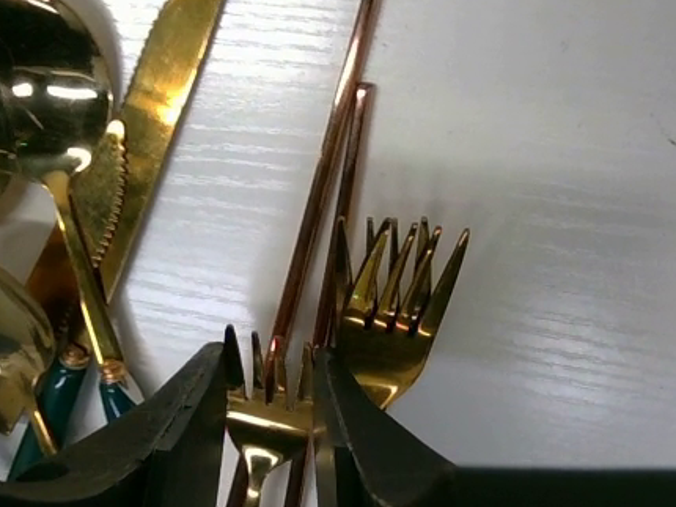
The spot at column 93, row 192 sits 15.2 cm from the camera.
The spot at column 385, row 358 is at a depth of 15.6 cm.
From the look of it, the spot at column 442, row 402 is 16.4 cm from the camera.
